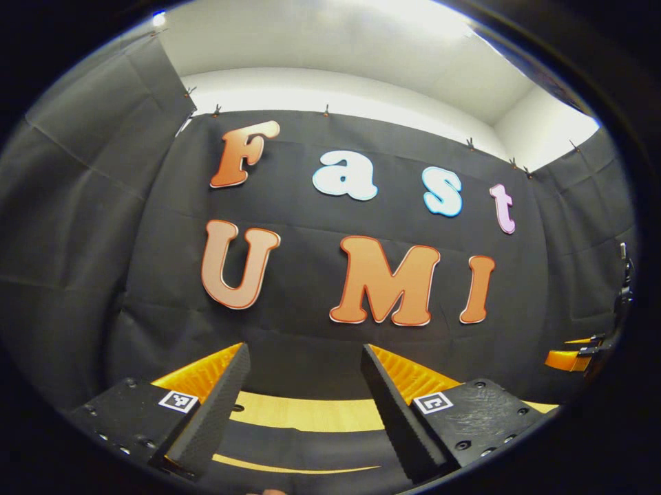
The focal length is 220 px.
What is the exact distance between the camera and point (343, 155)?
851 mm

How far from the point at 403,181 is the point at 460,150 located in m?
0.48

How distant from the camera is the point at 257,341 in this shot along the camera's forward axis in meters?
0.71

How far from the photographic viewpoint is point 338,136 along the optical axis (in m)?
0.88

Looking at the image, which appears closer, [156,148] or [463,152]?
[156,148]

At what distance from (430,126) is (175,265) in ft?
5.02

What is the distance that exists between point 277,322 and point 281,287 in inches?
5.76

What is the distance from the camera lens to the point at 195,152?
0.82 m

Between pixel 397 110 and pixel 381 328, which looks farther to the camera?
pixel 397 110

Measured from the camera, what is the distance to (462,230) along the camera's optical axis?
2.700 ft

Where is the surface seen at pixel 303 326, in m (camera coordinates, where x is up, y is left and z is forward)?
(-0.317, 0.090, 0.723)

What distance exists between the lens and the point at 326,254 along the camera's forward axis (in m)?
0.76

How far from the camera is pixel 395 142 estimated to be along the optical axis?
2.892ft

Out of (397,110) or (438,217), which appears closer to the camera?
(438,217)

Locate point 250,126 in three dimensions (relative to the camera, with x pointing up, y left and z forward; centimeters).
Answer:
(66.9, 36.3, 86.4)

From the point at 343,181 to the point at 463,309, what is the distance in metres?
0.77

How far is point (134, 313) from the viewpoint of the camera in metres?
0.58

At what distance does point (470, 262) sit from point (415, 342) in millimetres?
439

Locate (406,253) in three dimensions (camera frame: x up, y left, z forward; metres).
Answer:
(-0.023, -0.281, 0.778)

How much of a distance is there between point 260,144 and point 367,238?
653 mm

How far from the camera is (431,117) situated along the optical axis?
41.02 inches
